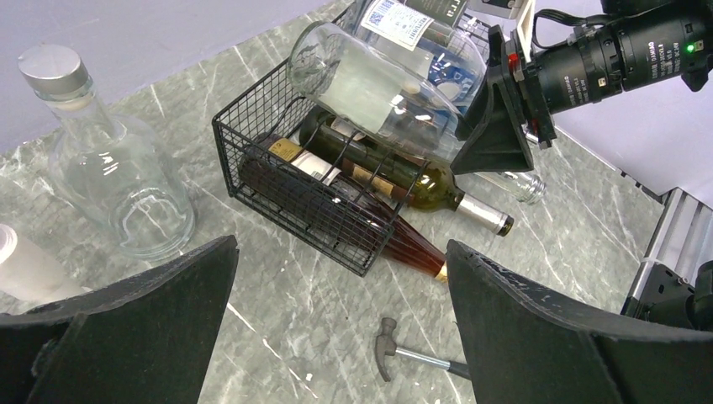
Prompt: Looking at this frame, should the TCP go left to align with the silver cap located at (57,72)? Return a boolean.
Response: True

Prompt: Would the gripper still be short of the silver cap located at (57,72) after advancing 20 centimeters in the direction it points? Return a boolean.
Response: False

